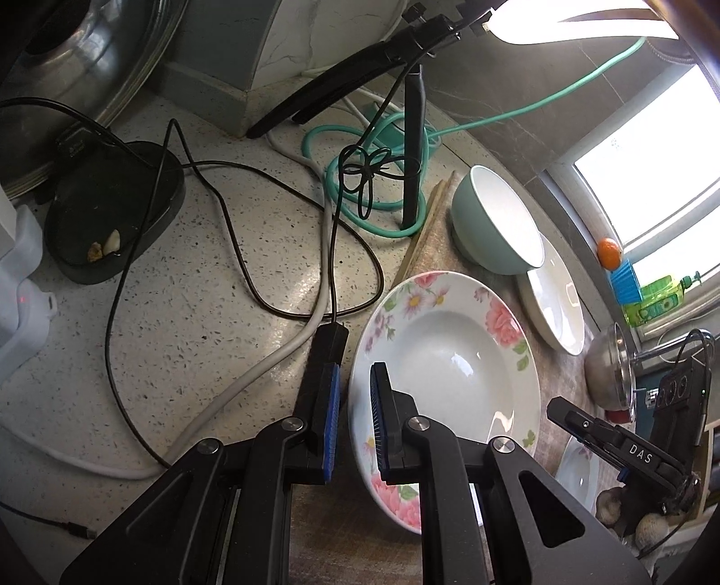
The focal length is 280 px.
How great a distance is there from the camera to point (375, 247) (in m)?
0.248

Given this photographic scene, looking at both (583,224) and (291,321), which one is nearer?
(291,321)

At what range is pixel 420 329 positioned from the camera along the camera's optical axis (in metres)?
0.178

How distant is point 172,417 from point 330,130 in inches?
13.05

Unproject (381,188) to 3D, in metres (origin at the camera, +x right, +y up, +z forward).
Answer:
(0.029, 0.122, 0.285)

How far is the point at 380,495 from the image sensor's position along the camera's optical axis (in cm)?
10.9

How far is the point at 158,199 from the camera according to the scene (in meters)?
0.159

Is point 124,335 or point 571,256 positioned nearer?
point 124,335

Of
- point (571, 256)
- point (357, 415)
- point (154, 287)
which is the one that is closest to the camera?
point (357, 415)

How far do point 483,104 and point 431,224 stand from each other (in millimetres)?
304

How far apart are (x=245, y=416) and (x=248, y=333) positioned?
54mm

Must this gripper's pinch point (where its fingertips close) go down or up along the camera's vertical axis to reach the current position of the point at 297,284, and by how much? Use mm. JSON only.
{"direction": "up", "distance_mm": 46}

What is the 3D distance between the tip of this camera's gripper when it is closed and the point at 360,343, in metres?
0.014

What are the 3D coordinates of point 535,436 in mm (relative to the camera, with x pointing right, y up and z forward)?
(148, -113, 172)

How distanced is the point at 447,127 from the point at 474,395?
1.390 feet

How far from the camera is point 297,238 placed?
0.710 feet

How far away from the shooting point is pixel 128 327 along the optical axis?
134 mm

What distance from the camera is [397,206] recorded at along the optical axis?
0.274 m

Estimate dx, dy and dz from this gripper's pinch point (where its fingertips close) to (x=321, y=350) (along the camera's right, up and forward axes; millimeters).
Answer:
(-21, 2, 45)

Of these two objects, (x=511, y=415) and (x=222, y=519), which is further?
(x=511, y=415)

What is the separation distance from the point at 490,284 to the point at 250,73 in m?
0.315

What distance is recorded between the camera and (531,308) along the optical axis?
24.7 centimetres

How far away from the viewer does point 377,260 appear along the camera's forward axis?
23.8 cm

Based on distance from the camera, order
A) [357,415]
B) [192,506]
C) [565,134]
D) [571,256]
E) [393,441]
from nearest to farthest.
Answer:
[192,506], [393,441], [357,415], [565,134], [571,256]

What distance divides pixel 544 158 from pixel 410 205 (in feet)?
1.110

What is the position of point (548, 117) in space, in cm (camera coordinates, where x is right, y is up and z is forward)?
(31.5, 29.6, 29.2)

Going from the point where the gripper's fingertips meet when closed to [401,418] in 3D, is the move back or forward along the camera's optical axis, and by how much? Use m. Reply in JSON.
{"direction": "back", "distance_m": 0.047}
